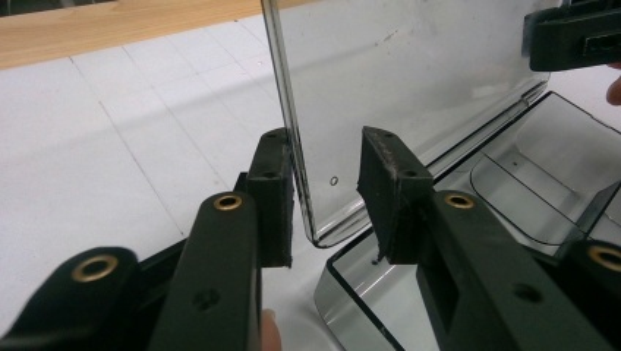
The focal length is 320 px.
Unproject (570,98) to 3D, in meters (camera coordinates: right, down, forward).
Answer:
(0.227, -0.068, 0.275)

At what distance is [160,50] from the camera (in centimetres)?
22.4

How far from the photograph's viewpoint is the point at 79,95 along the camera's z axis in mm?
187

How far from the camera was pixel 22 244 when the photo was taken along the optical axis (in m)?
0.133

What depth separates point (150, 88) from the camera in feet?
0.656

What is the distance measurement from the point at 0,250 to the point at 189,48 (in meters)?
0.163

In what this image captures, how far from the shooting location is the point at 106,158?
164mm

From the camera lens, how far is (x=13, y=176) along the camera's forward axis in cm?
15.0

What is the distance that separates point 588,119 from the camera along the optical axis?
178 millimetres

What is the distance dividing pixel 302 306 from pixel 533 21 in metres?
0.177

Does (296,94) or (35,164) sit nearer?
(296,94)

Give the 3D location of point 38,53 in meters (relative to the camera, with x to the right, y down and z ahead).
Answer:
(-0.194, -0.088, 0.226)

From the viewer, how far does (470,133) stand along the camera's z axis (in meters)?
0.157

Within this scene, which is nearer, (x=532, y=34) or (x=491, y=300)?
(x=491, y=300)

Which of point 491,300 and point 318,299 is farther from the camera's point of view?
point 318,299

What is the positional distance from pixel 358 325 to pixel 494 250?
0.062 meters

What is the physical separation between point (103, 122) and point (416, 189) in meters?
0.180
